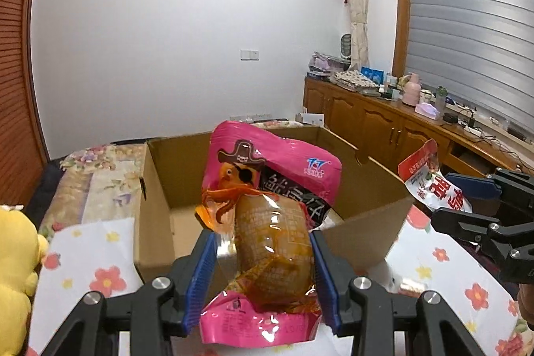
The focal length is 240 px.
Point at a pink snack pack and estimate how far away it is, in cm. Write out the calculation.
Position in the image: (244, 155)
Endpoints: (209, 151), (336, 193)
Apparent span = √((336 − 209)² + (193 − 151)²) = 134 px
Actual span ≈ 7.4 cm
Distance = focal length × actual span ÷ apparent span = 240 × 7.4 ÷ 134 = 13.3 cm
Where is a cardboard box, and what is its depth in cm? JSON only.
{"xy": [369, 242], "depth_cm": 25.0}
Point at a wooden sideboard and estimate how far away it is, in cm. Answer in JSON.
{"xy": [386, 130], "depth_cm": 145.6}
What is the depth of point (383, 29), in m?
1.629
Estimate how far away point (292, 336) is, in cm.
8.7
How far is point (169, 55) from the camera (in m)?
1.658
